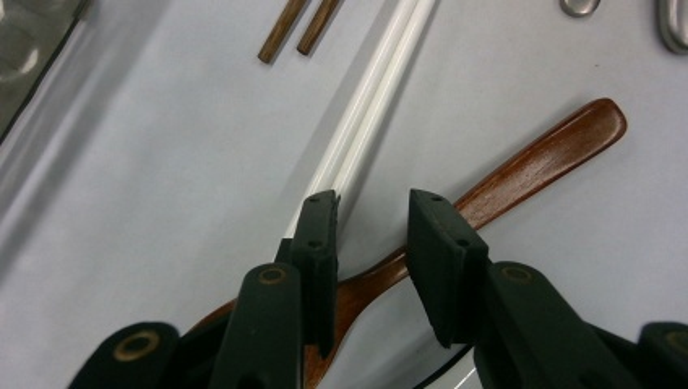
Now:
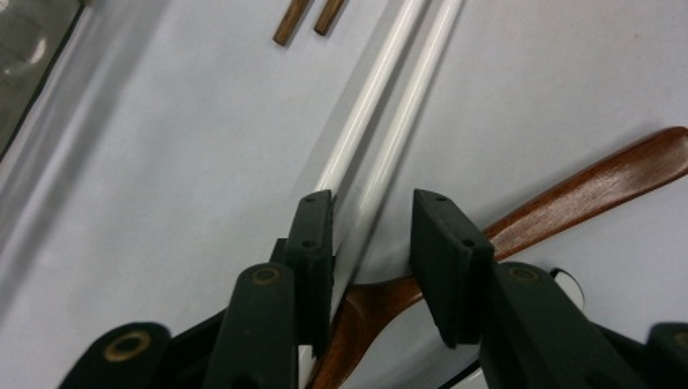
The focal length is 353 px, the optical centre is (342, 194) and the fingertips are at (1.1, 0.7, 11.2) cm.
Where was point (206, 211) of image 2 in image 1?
[187, 219]
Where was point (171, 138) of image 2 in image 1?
[156, 148]
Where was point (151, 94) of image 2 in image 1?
[138, 106]
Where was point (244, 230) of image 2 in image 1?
[223, 239]
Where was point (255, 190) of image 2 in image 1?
[236, 200]
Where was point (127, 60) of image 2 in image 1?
[117, 73]
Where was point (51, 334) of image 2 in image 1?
[25, 339]
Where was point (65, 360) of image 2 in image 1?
[38, 366]
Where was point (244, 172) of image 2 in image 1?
[226, 183]
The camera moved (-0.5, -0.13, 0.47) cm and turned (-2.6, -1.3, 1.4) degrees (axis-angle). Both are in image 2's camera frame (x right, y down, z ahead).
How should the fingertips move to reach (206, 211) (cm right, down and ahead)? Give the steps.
In image 1: (187, 219)
Lens distortion: small
Without the rotation = (187, 219) rotated by (2.6, 1.3, -1.4) degrees = (197, 206)
Disparity in x = 197 − 206 = -9 px, too small to triangulate
Estimated depth ≈ 11.9 cm
Right of the camera = (x − centre x) × depth ÷ focal length = (206 − 342) × 11.9 ÷ 353 = -4.6 cm
Down from the camera = (y − centre y) × depth ÷ focal length = (211 − 194) × 11.9 ÷ 353 = 0.6 cm
From the fingertips = (right, down, depth) − fingertips = (-4.6, 0.6, 11.9) − (1.1, 0.7, 11.2) = (-5.7, -0.1, 0.7) cm
Between the fingers? no
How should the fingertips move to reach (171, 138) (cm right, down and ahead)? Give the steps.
In image 1: (156, 148)
Lens distortion: small
Without the rotation = (156, 148) rotated by (2.6, 1.3, -1.4) degrees = (164, 137)
Disparity in x = 164 − 171 = -7 px, too small to triangulate
Estimated depth ≈ 11.9 cm
Right of the camera = (x − centre x) × depth ÷ focal length = (171 − 342) × 11.9 ÷ 353 = -5.8 cm
Down from the camera = (y − centre y) × depth ÷ focal length = (138 − 194) × 11.9 ÷ 353 = -1.9 cm
From the fingertips = (right, down, depth) − fingertips = (-5.8, -1.9, 11.9) − (1.1, 0.7, 11.2) = (-6.9, -2.6, 0.7) cm
Between the fingers? no
